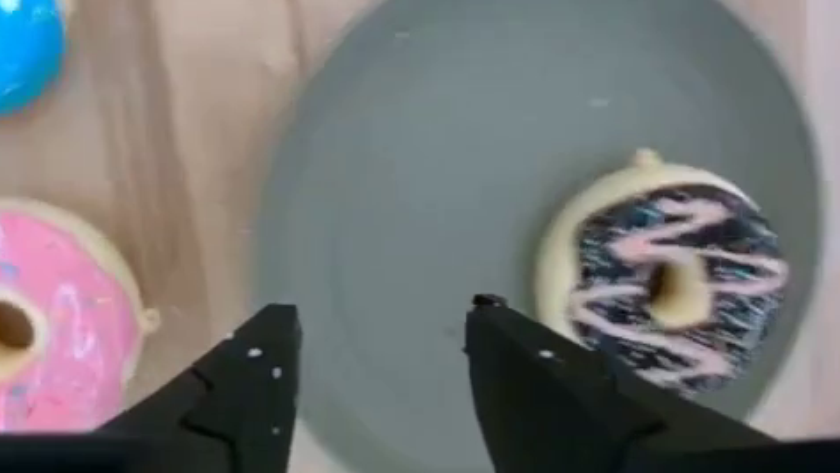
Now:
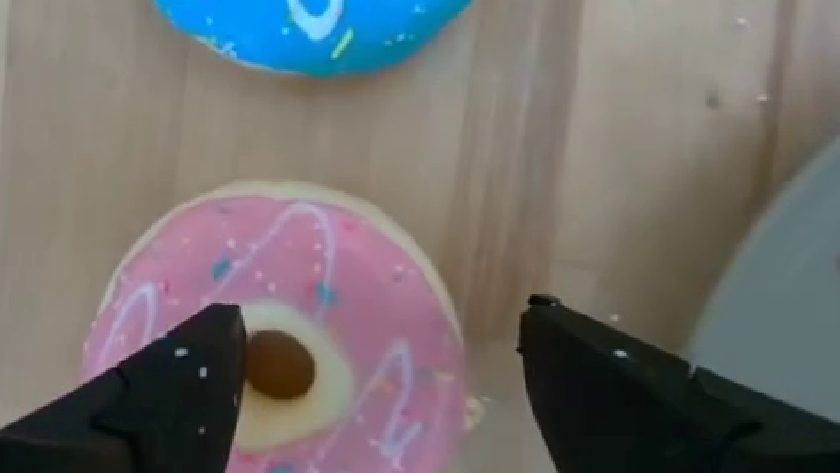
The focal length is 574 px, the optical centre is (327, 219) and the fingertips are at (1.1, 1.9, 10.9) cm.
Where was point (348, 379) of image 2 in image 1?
[41, 318]
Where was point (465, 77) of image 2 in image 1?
[91, 94]
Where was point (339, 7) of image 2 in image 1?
out of view
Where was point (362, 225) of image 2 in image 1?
[20, 218]
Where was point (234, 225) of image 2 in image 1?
out of view
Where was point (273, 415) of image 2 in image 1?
[7, 357]
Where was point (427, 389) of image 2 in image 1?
[91, 310]
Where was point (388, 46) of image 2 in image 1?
[8, 94]
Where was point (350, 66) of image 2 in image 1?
out of view
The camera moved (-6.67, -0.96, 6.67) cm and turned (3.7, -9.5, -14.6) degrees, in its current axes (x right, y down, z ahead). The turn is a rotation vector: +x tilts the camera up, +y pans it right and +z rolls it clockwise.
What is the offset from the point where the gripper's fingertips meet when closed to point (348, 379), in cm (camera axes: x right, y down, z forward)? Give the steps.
In image 1: (41, 318)
Lens distortion: small
With the camera's turn undone = (41, 318) rotated by (-3.7, 9.5, 14.6) degrees = (130, 289)
Shift in x = 130 - 348 = -218 px
Pixels from centre = 130 - 327 = -197 px
Depth = (focal length · move right - pixels from centre · move ahead) / shift = (574 · (-6.67) - (-197) · 6.67) / (-218) = (-3828.58 - (-1313.99)) / (-218) = -2514.59 / (-218) = 11.5 cm
Right of the camera = (x - centre x) · depth / focal length = (348 - 327) · 11.5 / 574 = 0.4 cm
Down from the camera = (y - centre y) · depth / focal length = (379 - 219) · 11.5 / 574 = 3.2 cm
Offset = (right, down, depth) - fingertips = (0.4, 3.2, 11.5) - (1.1, 1.9, 10.9) = (-0.7, 1.3, 0.6) cm
Between the fingers? maybe
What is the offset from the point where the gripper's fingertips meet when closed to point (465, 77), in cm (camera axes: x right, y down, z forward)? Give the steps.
In image 1: (91, 94)
Lens distortion: small
With the camera's turn undone = (91, 94) rotated by (-3.7, 9.5, 14.6) degrees = (229, 97)
Shift in x = 229 - 465 = -236 px
Pixels from centre = 229 - 327 = -98 px
Depth = (focal length · move right - pixels from centre · move ahead) / shift = (574 · (-6.67) - (-98) · 6.67) / (-236) = (-3828.58 - (-653.66)) / (-236) = -3174.92 / (-236) = 13.5 cm
Right of the camera = (x - centre x) · depth / focal length = (465 - 327) · 13.5 / 574 = 3.2 cm
Down from the camera = (y - centre y) · depth / focal length = (77 - 219) · 13.5 / 574 = -3.3 cm
Offset = (right, down, depth) - fingertips = (3.2, -3.3, 13.5) - (1.1, 1.9, 10.9) = (2.1, -5.2, 2.6) cm
Between the fingers? no
